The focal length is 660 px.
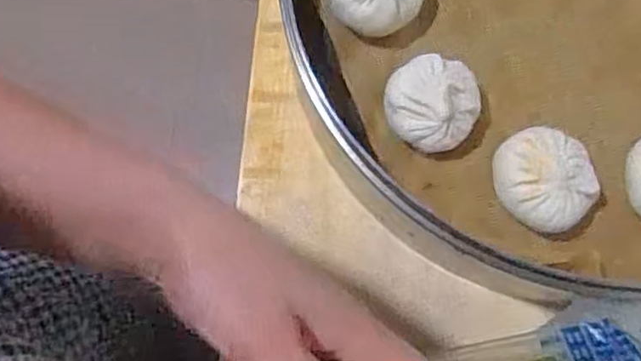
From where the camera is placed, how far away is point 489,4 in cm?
44.9

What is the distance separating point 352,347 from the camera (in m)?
0.277

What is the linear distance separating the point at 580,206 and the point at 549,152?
0.119 feet

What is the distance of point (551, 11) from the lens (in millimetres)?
447

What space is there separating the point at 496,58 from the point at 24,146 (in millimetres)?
298

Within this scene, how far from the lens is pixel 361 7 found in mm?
412

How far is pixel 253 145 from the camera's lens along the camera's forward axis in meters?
0.509

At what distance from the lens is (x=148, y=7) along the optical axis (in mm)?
1392

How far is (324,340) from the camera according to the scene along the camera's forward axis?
27.2cm

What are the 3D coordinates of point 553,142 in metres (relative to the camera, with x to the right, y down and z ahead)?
(0.143, -0.024, 0.395)

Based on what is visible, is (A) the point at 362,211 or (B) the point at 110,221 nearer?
(B) the point at 110,221

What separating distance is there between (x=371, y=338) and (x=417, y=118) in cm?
16.1

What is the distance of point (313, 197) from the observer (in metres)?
0.497

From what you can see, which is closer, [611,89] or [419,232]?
[611,89]

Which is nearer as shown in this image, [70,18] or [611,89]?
[611,89]

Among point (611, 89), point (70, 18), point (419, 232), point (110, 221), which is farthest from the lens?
point (70, 18)

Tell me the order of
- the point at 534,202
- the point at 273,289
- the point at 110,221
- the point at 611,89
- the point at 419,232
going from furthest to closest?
the point at 419,232 → the point at 611,89 → the point at 534,202 → the point at 110,221 → the point at 273,289

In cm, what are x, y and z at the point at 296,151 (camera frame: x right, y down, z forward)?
(-1.7, -2.4, 50.1)

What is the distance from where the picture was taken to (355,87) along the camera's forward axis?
444 mm

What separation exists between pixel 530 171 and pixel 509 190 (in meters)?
0.017

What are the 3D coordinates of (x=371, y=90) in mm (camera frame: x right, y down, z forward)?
(36, -63, 444)

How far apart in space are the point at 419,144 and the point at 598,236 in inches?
5.15

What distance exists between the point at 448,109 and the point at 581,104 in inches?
4.23
